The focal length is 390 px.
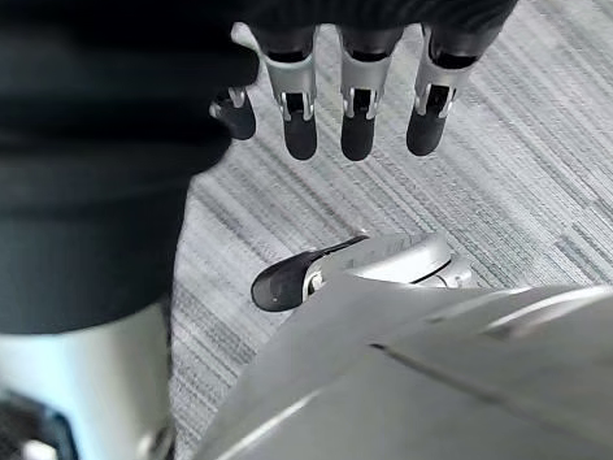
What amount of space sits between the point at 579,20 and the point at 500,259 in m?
0.400

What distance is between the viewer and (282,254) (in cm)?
53.4

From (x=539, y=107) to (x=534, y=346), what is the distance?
620mm

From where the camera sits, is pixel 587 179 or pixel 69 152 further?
pixel 587 179

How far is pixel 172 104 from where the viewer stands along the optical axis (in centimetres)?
5.4

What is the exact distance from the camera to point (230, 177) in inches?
21.03

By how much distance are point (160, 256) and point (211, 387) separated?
1.648 feet

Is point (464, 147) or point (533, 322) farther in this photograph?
point (464, 147)

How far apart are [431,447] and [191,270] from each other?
19.15 inches

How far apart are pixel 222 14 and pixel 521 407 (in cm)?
7.9

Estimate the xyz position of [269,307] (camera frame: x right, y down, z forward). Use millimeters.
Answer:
(-47, 100, 507)

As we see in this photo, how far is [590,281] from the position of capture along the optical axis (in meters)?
0.568

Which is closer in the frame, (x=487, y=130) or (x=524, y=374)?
(x=524, y=374)

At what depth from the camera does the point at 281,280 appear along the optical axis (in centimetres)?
49.0

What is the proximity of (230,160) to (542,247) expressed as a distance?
469 millimetres

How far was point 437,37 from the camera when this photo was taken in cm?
10.7

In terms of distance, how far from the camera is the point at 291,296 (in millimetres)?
481

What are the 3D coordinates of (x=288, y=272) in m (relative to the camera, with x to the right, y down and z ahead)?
(-0.021, 0.053, 0.486)

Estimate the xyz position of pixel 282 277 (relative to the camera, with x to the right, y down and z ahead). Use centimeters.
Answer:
(-3.0, 6.0, 49.0)

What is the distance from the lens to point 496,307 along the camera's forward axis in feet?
0.343

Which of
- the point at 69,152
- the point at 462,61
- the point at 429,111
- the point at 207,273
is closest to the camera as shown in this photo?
the point at 69,152

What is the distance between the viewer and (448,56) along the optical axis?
0.119 m

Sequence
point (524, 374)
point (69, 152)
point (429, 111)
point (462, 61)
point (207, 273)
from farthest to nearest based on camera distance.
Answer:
point (207, 273) → point (429, 111) → point (462, 61) → point (524, 374) → point (69, 152)
